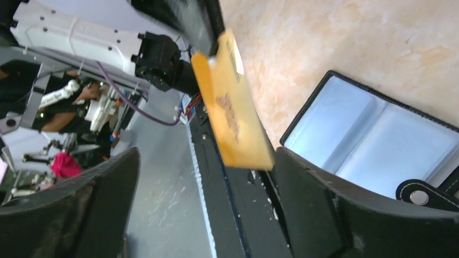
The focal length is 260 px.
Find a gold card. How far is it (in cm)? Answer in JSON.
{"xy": [241, 136], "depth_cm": 16.7}
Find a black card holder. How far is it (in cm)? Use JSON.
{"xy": [416, 192], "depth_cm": 16.6}
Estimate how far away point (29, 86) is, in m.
0.753
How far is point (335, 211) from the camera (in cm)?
7.9
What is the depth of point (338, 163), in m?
0.245
